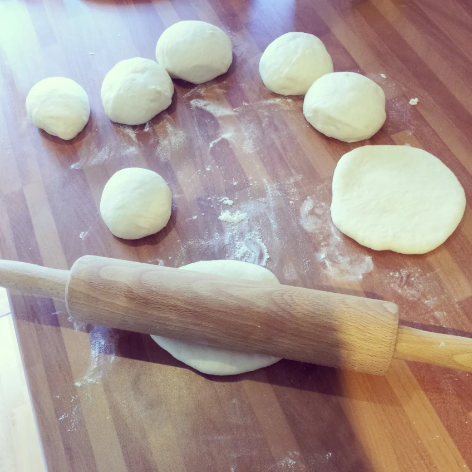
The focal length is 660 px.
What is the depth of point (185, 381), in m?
0.531
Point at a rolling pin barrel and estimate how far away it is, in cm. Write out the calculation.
Pixel: (235, 314)
Edges: (68, 285), (396, 338)
Size in the image = sqrt((396 - 68)^2 + (338 - 285)^2) = 332 px
Actual size ≈ 24.4 cm
Distance = focal length * actual size / size in the image = 660 * 24.4 / 332 = 48.5 cm
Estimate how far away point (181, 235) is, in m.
0.584
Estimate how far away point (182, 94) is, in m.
0.654
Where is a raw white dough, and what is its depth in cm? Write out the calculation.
Pixel: (396, 198)
Edges: (333, 185), (462, 214)
Size in the image = sqrt((462 - 333)^2 + (214 - 185)^2) = 132 px
Actual size ≈ 11.6 cm
Distance = focal length * actual size / size in the image = 660 * 11.6 / 132 = 58.0 cm
